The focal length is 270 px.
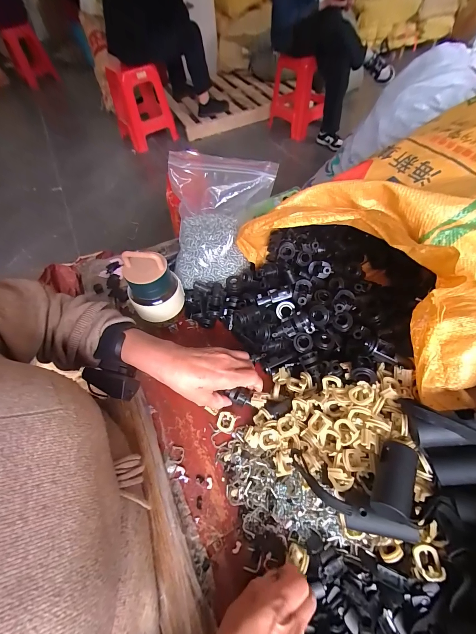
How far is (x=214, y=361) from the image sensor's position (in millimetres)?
323

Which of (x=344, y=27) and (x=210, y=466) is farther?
(x=344, y=27)

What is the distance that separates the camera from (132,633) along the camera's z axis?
231 mm

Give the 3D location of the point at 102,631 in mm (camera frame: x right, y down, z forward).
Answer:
(-83, 192, 167)

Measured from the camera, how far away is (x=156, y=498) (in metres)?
0.310

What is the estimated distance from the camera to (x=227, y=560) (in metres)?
0.291

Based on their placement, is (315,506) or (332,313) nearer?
(315,506)

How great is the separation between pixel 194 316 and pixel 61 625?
32.3 centimetres

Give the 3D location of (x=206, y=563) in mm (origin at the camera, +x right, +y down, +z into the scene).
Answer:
(-33, 261, 288)

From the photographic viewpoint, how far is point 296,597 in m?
0.232

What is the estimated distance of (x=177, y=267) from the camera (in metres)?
0.447

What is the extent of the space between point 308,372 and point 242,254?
0.207 metres

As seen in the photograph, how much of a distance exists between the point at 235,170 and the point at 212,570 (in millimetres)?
511

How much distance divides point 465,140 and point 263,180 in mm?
313

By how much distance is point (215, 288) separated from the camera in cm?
42.8

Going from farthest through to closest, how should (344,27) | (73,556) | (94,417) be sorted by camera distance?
1. (344,27)
2. (94,417)
3. (73,556)

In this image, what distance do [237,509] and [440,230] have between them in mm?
385

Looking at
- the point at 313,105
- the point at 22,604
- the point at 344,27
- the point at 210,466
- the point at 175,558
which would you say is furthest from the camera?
the point at 313,105

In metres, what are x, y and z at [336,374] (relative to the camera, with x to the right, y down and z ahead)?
(0.118, 0.069, 0.327)

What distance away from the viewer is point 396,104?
74.8cm

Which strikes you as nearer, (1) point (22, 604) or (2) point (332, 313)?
(1) point (22, 604)

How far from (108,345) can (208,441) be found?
0.176 meters

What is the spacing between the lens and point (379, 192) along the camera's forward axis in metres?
0.316
